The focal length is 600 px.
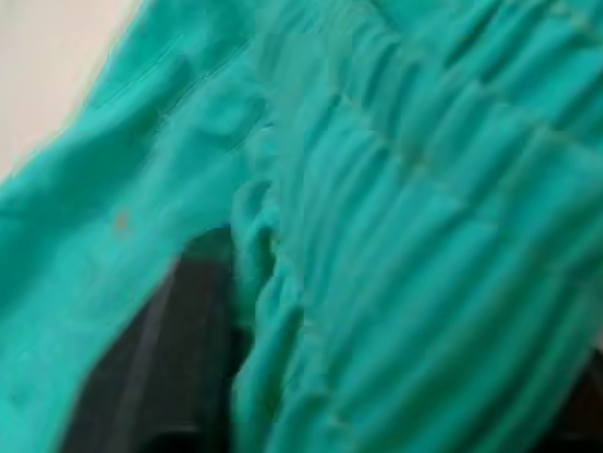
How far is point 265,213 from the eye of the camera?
3.42 inches

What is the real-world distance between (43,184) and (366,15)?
0.090 m

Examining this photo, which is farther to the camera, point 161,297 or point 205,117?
point 205,117

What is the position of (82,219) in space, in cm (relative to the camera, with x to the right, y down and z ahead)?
(-5.0, -0.2, 13.7)

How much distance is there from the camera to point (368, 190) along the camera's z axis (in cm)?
6.2

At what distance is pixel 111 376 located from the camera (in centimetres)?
6.1

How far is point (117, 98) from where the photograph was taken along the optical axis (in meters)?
0.128

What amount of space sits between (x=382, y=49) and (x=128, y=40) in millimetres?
80

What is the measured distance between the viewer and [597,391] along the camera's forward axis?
64mm

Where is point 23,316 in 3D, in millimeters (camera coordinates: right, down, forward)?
(-66, 21, 143)

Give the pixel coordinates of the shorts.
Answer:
(471, 294)

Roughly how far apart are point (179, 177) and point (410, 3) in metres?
0.058

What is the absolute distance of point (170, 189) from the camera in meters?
0.119

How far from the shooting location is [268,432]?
0.064m

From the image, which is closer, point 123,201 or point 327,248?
point 327,248

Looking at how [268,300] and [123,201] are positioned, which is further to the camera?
[123,201]

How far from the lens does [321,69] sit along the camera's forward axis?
73mm
